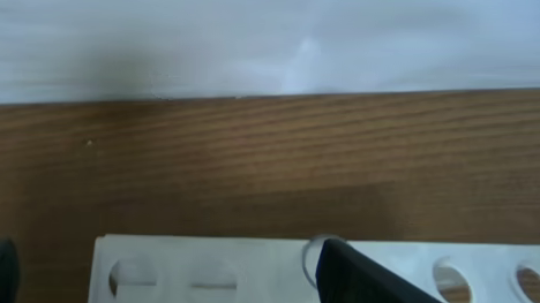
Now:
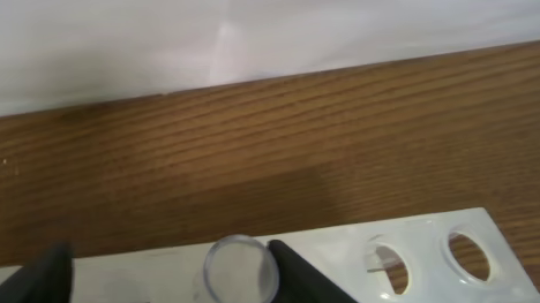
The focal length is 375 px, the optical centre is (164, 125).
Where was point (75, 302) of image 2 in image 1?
[177, 273]
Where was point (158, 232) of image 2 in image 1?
[223, 224]
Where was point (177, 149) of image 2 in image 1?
[245, 151]
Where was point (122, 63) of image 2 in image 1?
[205, 66]
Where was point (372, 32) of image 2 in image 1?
[450, 60]
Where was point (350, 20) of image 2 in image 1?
[430, 47]
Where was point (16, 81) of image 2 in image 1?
[108, 72]
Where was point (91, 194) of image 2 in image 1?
[165, 182]
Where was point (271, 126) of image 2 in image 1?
[337, 140]
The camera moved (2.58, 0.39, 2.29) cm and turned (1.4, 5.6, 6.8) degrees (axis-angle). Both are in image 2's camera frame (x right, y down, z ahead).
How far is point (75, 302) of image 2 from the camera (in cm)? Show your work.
Same point in image 1: (177, 273)
Lens distortion: small
Corrected for the turn = (177, 273) rotated by (-1.4, -5.6, -6.8) degrees = (159, 283)
Disparity in x = 159 − 75 = 84 px
Pixels from centre = 159 − 164 = -5 px
Depth = (focal length × move right − pixels from centre × move ahead) ÷ disparity = (375 × 2.58 − (-5) × 2.29) ÷ 84 = (967.5 − (-11.45)) ÷ 84 = 978.95 ÷ 84 = 11.7 cm
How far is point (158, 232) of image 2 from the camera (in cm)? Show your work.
Same point in image 1: (223, 224)
Lens distortion: small
Corrected for the turn = (223, 224) rotated by (-1.4, -5.6, -6.8) degrees = (198, 227)
Disparity in x = 198 − 158 = 40 px
Pixels from centre = 198 − 164 = 34 px
Depth = (focal length × move right − pixels from centre × move ahead) ÷ disparity = (375 × 2.58 − 34 × 2.29) ÷ 40 = (967.5 − 77.86) ÷ 40 = 889.64 ÷ 40 = 22.2 cm
